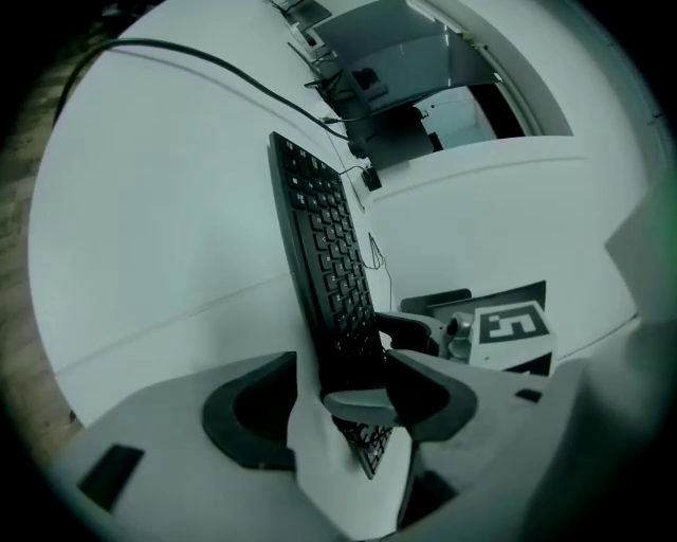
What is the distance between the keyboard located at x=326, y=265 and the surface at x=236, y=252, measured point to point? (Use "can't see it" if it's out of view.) approx. 77 mm
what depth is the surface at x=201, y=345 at approx. 61 mm
